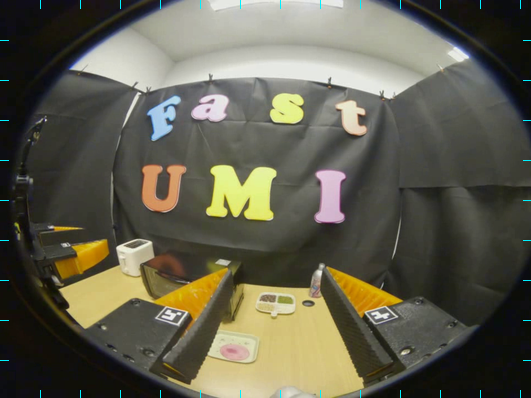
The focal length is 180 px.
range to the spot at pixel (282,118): 97 cm
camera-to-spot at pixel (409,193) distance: 75 cm
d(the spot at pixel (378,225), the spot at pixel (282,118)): 92 cm
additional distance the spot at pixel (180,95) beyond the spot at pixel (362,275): 13 cm
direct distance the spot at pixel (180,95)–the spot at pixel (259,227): 117 cm
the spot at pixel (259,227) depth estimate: 93 cm
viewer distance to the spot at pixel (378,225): 85 cm
